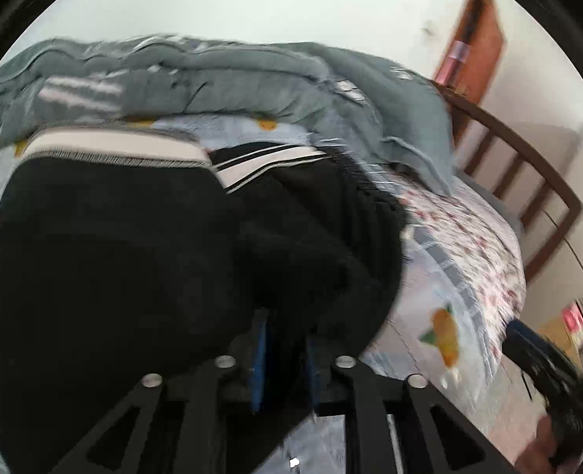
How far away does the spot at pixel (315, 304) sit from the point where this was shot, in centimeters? 11.7
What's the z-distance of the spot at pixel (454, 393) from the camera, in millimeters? 165
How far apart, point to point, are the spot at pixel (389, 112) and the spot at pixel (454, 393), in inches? 22.6
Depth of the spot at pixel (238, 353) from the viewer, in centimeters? 8.2
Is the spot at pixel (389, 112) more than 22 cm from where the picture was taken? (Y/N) Y
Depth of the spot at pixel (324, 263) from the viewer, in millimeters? 131
